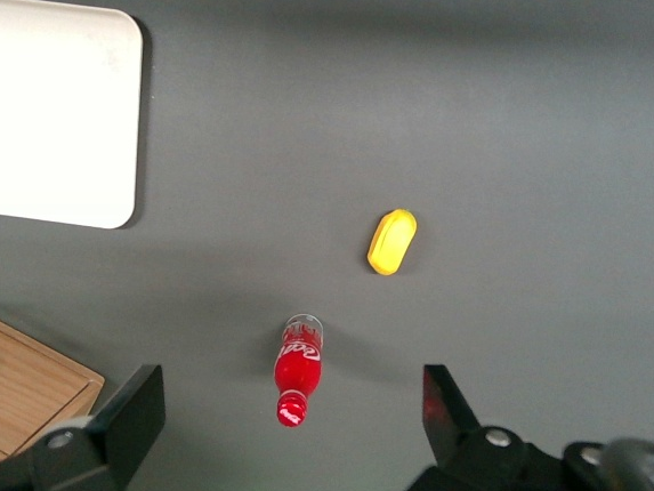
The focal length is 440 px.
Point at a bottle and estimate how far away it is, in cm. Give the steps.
Location: (299, 359)
Edges: (275, 369), (321, 371)
Span in the image = √((321 − 275)² + (371 − 369)²) = 46 px
Physical span ≈ 5.1 cm
Distance = focal length × physical span / span in the image = 440 × 5.1 / 46 = 48.8 cm
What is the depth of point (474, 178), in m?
0.553
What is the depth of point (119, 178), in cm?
55.9
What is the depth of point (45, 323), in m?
0.599
